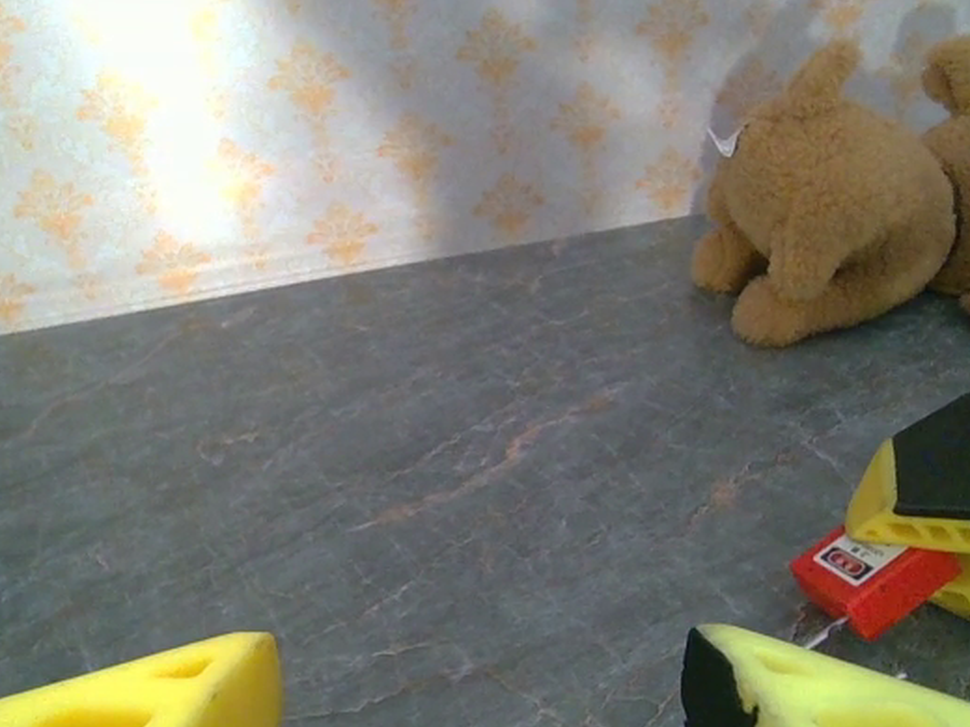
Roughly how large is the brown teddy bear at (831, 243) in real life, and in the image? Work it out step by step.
Real size ≈ 14.7 cm
Endpoints: (746, 122), (881, 314)
Size in the image = √((881 − 746)² + (314 − 122)²) = 235 px
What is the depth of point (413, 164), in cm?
59.5
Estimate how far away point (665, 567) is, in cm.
33.0
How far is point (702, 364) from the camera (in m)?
0.459
